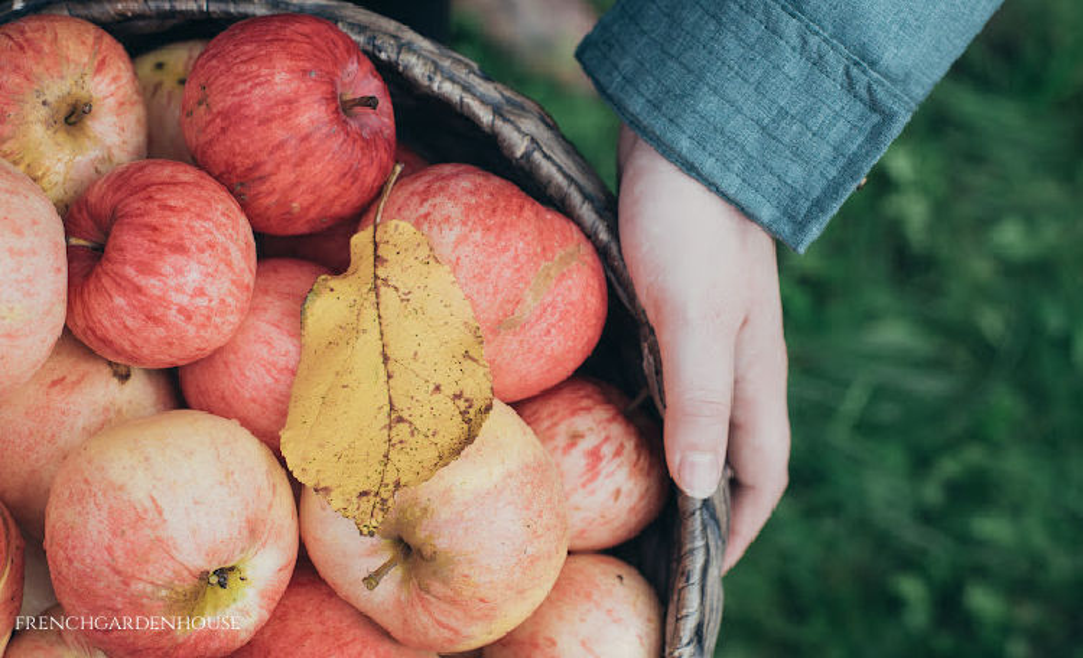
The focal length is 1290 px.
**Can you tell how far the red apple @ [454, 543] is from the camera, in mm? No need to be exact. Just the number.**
352

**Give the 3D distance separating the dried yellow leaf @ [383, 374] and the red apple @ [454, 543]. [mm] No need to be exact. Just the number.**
50

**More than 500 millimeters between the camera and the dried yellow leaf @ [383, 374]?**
No.

